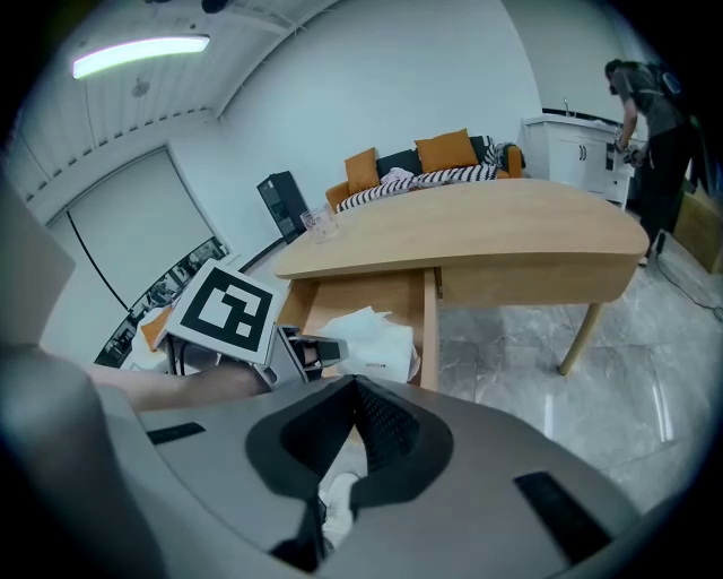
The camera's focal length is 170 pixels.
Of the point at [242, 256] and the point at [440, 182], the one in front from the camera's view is the point at [440, 182].
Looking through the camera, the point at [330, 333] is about 0.249 meters away.
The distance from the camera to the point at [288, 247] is 0.569 meters.
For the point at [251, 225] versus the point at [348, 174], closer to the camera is the point at [348, 174].
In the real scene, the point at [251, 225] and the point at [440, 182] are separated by 2.901 meters, point to point.
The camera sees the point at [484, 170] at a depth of 0.933 meters.
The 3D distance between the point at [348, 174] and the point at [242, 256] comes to 2.141 meters.
